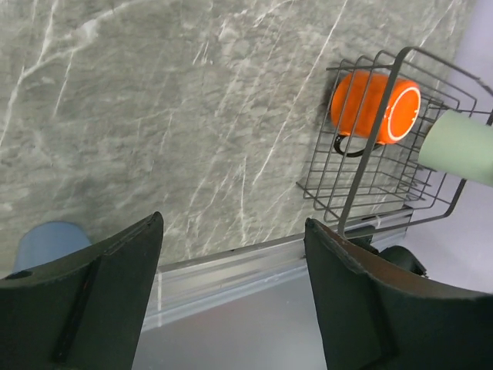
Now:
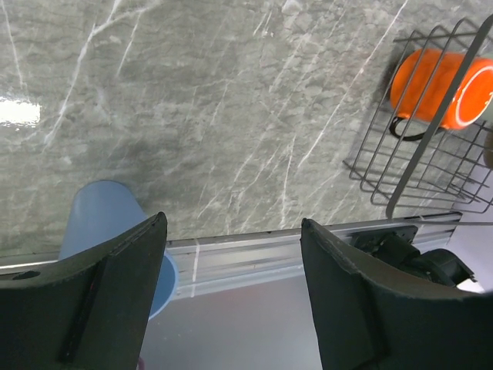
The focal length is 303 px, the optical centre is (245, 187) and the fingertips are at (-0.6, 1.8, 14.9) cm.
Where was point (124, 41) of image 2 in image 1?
[58, 81]
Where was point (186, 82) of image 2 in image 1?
[128, 115]
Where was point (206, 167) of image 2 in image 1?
[160, 196]
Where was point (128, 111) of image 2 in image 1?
[70, 150]
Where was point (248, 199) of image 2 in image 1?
[206, 221]
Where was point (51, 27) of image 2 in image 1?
out of view
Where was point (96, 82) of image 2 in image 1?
[32, 124]
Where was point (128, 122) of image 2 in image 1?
[71, 160]
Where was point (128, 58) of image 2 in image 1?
[64, 97]
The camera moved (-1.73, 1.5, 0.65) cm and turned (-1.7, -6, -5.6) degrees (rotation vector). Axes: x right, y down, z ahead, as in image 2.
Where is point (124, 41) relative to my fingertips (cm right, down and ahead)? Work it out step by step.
In image 1: (58, 81)
Lens distortion: small
Corrected for the turn = (58, 81) rotated by (1.7, 6, 5.6) degrees = (108, 61)
Disparity in y = 61 − 41 = 20 px
Pixels from centre = 61 − 187 = -126 px
Depth = (focal length × move down − pixels from centre × move ahead) / disparity = (303 × 1.5 − (-126) × 0.65) / 20 = (454.5 − (-81.9)) / 20 = 536.4 / 20 = 26.8 cm
Right of the camera ≈ -10.9 cm
Down from the camera ≈ -13.1 cm
Offset = (right, down, depth) − fingertips = (-10.9, -13.1, 26.8) − (-0.6, 1.8, 14.9) = (-10.3, -14.9, 11.9) cm
Between the fingers? no
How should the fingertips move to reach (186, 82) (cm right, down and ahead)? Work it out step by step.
In image 1: (128, 115)
Lens distortion: small
Corrected for the turn = (128, 115) rotated by (1.7, 6, 5.6) degrees = (170, 99)
Disparity in y = 99 − 82 = 17 px
Pixels from centre = 99 − 187 = -88 px
Depth = (focal length × move down − pixels from centre × move ahead) / disparity = (303 × 1.5 − (-88) × 0.65) / 17 = (454.5 − (-57.2)) / 17 = 511.7 / 17 = 30.1 cm
Right of the camera ≈ -6.0 cm
Down from the camera ≈ -10.5 cm
Offset = (right, down, depth) − fingertips = (-6.0, -10.5, 30.1) − (-0.6, 1.8, 14.9) = (-5.4, -12.3, 15.2) cm
Between the fingers? no
